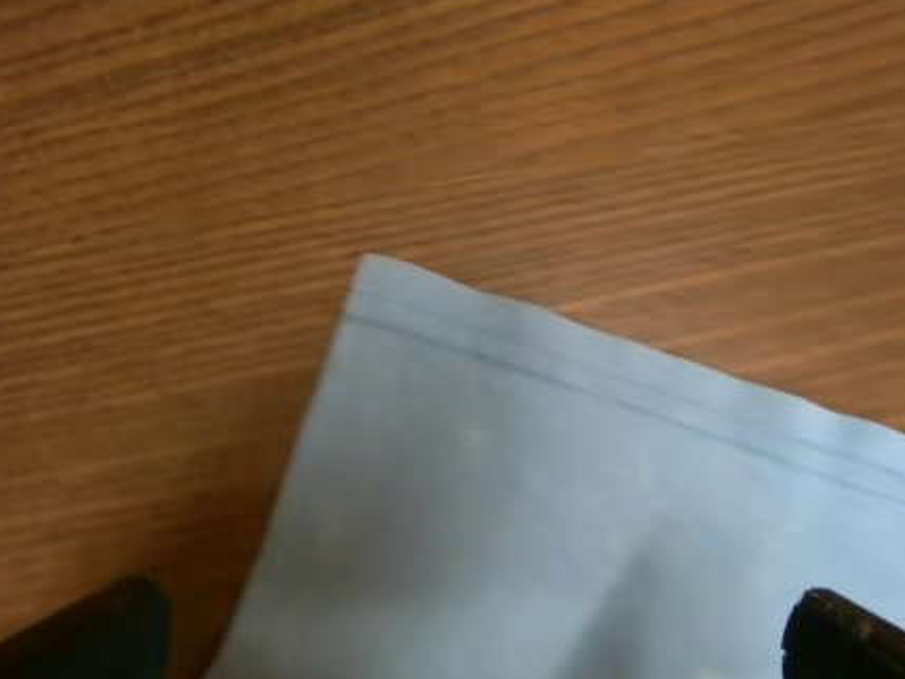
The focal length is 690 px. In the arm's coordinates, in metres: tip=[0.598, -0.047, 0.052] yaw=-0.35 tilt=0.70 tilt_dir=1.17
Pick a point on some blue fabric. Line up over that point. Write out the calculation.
Blue fabric: at (572, 507)
Going straight down, the gripper lands at: (469, 590)
Error right in the picture ~ 0.022 m
Error up in the picture ~ 0.018 m
Picture right, in the arm's axes = (cos(yaw), sin(yaw)) = (cos(-0.35), sin(-0.35)) = (0.939, -0.343)
Picture up, in the arm's axes = (-sin(yaw), cos(yaw)) = (0.343, 0.939)
Move = error right * picture right + error up * picture up = 0.022 * (0.939, -0.343) + 0.018 * (0.343, 0.939) = (0.027, 0.009) m
Goal = tip + move = (0.598, -0.047) + (0.027, 0.009) = (0.625, -0.038) m
Distance to move = sqrt(0.027**2 + 0.009**2) = 0.028 m
Lined up before the move (within 0.02 m)? 0.028 >= 0.02, so no
